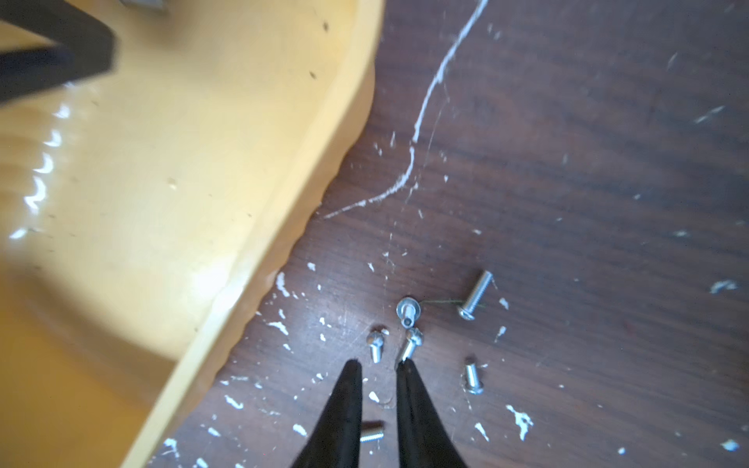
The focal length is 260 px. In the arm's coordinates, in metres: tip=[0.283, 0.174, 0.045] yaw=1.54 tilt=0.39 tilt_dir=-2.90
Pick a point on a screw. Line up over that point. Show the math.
Screw: at (464, 309)
Spot straight below the gripper: (383, 328)
Gap right in the picture ≈ 0.038 m
Gap up in the picture ≈ 0.014 m
Picture right, in the arm's axes = (cos(yaw), sin(yaw)) = (cos(1.54), sin(1.54)) = (0.031, 1.000)
Picture up, in the arm's axes = (-sin(yaw), cos(yaw)) = (-1.000, 0.031)
Move = gap right · picture right + gap up · picture up = 0.038 · (0.031, 1.000) + 0.014 · (-1.000, 0.031) = (-0.013, 0.038) m
Target = tip + move = (0.283, 0.174) + (-0.013, 0.038) = (0.270, 0.212) m
Length of the move = √((-0.013)² + 0.038²) = 0.040 m
Lined up before the move (within 0.02 m)? 0.040 ≥ 0.02, so no
